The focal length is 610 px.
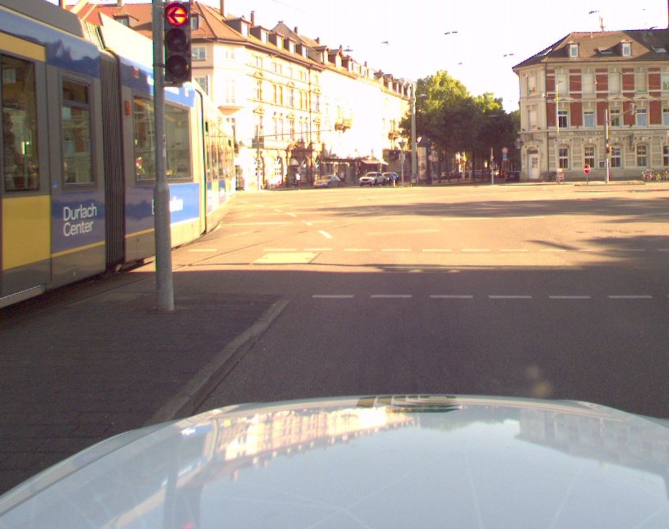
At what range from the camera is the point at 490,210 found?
19.0m

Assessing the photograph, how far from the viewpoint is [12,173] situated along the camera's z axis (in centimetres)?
585

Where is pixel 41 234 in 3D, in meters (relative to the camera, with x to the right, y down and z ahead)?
(-2.84, -0.34, 6.36)

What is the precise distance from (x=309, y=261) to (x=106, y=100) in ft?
12.2

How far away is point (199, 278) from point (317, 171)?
223 ft

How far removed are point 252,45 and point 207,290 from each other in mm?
55855

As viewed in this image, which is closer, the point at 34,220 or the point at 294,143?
the point at 34,220

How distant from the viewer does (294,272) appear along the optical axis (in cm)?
869

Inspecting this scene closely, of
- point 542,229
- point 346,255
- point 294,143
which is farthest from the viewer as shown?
point 294,143

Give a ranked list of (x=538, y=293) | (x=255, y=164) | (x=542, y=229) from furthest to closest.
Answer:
1. (x=255, y=164)
2. (x=542, y=229)
3. (x=538, y=293)

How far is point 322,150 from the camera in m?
75.5

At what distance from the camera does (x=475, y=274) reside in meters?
8.30

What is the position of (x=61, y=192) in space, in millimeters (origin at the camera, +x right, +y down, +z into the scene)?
(-2781, -777, 6577)

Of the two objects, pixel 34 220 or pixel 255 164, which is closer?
pixel 34 220

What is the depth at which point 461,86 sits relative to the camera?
66.8 metres

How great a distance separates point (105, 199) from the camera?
7561mm

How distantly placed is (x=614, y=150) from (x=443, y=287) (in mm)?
48107

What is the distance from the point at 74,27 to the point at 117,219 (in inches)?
92.1

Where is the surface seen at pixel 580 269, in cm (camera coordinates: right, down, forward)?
(356, 6, 853)

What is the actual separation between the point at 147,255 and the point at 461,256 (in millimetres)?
4769

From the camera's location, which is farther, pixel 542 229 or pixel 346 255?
pixel 542 229

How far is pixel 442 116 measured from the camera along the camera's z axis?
6388 centimetres

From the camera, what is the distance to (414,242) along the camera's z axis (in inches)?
460
